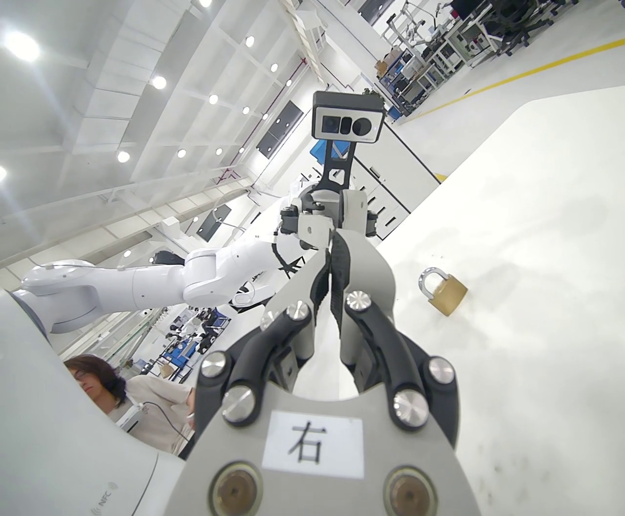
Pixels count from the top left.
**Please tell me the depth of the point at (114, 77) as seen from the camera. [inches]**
About 100.2 inches from the camera.

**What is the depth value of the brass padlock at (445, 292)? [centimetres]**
It's 28.5 centimetres away.

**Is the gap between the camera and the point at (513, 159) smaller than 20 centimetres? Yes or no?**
no

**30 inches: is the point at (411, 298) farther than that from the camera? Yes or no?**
no

